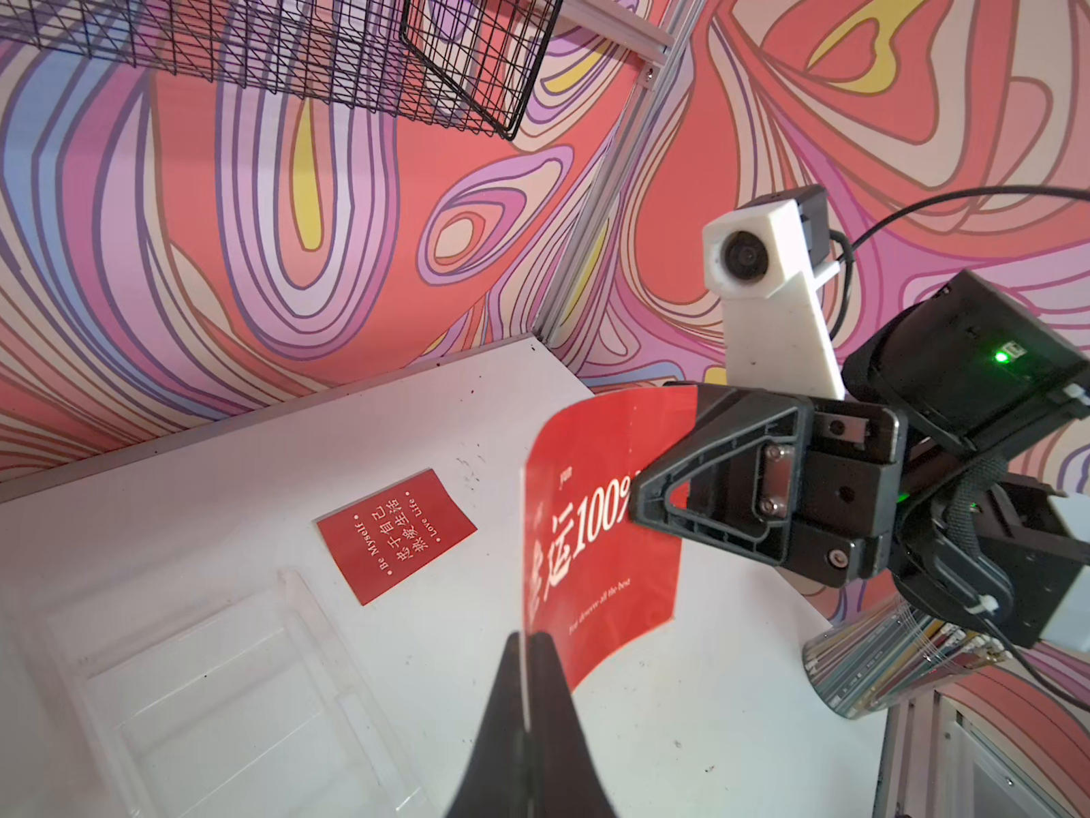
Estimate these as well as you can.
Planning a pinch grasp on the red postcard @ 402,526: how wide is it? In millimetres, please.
It measures about 93 mm.

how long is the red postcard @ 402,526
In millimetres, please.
It's 139 mm long.

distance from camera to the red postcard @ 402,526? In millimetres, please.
498 mm.

